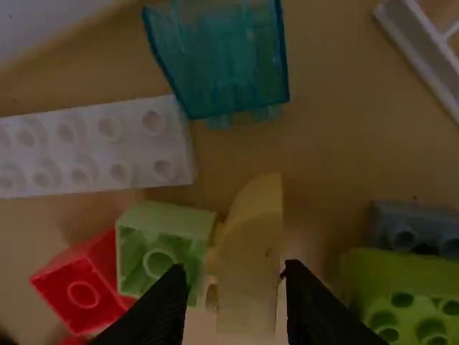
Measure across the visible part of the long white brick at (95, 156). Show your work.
Physical size ~ 3.3 cm
Endpoints: (92, 106), (98, 191)
Size in the image = sqrt((98 - 92)**2 + (191 - 106)**2) = 85 px
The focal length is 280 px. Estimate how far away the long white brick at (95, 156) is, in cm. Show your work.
Distance = focal length * physical size / size in the image = 280 * 3.3 / 85 = 10.9 cm
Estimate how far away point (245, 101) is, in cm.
8.4
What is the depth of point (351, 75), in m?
0.093
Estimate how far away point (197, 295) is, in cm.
9.6
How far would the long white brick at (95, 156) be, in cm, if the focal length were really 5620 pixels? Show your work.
Distance = focal length * physical size / size in the image = 5620 * 3.3 / 85 = 218.2 cm
